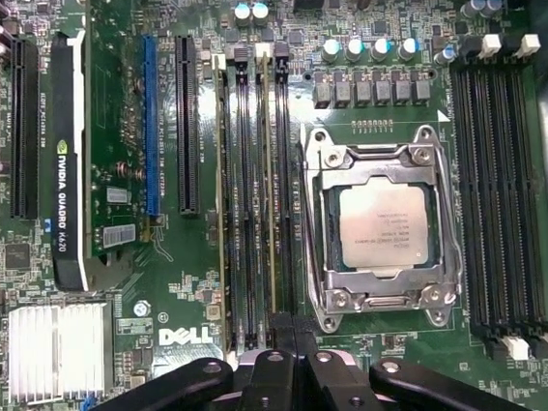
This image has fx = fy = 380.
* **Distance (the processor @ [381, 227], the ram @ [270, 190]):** 5.8cm
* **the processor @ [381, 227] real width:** 4.4cm
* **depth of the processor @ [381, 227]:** 18.9cm
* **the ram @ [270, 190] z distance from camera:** 19.5cm
